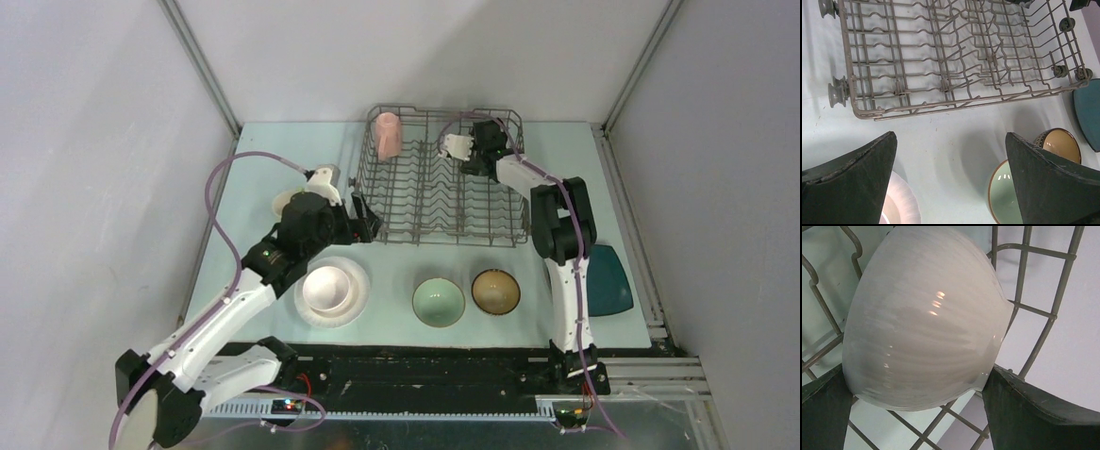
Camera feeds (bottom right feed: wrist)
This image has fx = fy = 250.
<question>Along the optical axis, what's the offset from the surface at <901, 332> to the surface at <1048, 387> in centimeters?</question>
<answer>31.0</answer>
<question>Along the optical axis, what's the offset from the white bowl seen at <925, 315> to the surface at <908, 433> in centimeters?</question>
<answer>22.5</answer>
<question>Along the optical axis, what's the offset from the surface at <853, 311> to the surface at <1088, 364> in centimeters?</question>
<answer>22.7</answer>
